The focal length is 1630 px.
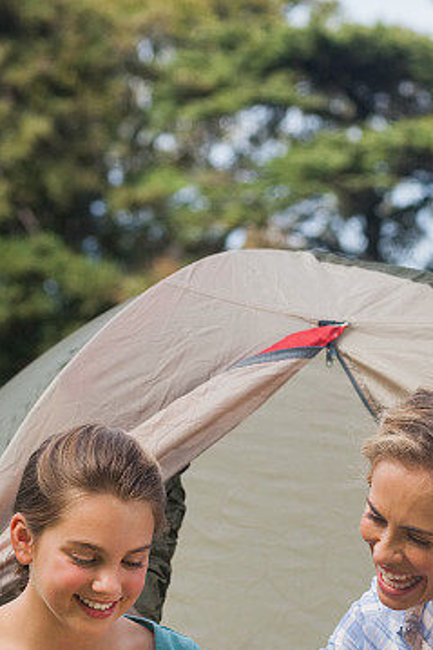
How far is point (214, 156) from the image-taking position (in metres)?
19.5

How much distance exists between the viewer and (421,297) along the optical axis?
10.8 feet

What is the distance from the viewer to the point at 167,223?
18.5m

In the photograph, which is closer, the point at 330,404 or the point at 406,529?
the point at 406,529

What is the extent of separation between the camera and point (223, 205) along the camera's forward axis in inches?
733

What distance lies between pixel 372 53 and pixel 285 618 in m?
15.9

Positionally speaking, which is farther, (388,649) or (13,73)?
(13,73)

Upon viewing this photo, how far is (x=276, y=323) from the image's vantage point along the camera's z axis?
3.30m

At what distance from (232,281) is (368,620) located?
875mm

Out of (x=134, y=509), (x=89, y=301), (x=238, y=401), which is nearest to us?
(x=134, y=509)

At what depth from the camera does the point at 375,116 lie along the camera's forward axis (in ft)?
64.9

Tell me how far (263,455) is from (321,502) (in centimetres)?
19

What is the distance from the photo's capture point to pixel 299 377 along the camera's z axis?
411cm

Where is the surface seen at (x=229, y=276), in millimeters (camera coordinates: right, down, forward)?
(26, -100, 3381)

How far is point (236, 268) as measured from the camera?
3.40 metres

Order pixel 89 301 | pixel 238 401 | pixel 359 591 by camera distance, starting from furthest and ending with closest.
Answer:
pixel 89 301 > pixel 359 591 > pixel 238 401

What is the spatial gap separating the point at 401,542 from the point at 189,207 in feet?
52.8

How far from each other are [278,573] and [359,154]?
14903 mm

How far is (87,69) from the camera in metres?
18.3

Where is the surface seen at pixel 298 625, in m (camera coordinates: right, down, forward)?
(0.20, 0.74, 3.97)

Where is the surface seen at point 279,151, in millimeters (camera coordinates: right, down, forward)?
(752, -2053, 19476)

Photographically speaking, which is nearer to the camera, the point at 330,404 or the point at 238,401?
the point at 238,401

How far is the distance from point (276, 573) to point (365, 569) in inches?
8.7
